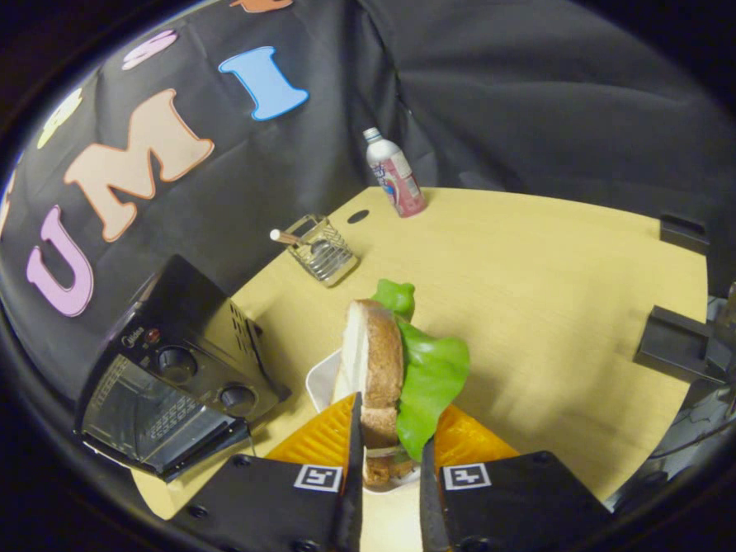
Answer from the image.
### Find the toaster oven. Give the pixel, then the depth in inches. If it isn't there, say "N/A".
(x=173, y=384), 7 in

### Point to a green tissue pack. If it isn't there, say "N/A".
N/A

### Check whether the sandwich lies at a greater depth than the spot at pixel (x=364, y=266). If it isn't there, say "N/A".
no

